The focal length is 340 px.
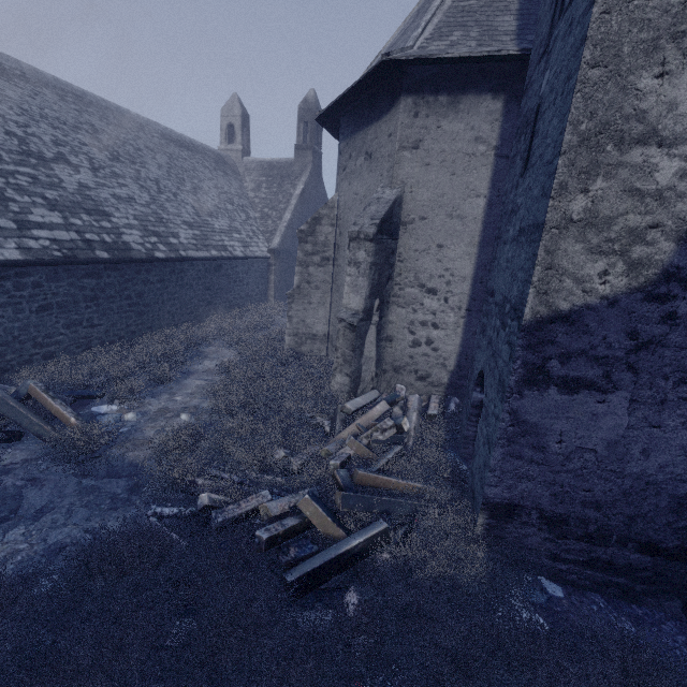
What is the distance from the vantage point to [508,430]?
3996 millimetres

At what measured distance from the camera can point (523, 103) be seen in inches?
228

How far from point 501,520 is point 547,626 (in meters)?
1.05

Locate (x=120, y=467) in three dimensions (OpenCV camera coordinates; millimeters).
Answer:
(-3577, 1991, 5516)

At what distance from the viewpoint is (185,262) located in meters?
12.7

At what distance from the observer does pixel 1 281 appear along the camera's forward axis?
7.43 meters

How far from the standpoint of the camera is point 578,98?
3156 mm

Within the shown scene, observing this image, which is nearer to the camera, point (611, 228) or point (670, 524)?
point (611, 228)

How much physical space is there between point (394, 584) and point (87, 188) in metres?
13.3

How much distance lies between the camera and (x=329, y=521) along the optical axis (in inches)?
167

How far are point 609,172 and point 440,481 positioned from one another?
436 centimetres

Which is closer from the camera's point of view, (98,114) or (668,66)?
(668,66)

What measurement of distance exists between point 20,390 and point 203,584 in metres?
6.10

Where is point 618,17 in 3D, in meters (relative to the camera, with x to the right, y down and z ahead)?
(2.37, -2.81, 2.96)

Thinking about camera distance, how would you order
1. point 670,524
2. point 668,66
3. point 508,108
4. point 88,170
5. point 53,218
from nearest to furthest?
point 668,66, point 670,524, point 508,108, point 53,218, point 88,170

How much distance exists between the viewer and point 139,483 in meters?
5.23

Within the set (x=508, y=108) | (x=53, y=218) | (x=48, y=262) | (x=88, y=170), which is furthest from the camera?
(x=88, y=170)

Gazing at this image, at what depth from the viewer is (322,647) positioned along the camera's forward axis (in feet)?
9.98

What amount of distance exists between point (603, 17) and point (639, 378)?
10.9 feet

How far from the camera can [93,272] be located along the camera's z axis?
939 cm

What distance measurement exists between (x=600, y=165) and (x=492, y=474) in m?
3.45

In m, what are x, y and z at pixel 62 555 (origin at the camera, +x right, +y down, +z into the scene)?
(-3.03, 2.29, 3.71)

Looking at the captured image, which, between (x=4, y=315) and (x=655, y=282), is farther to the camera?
(x=4, y=315)
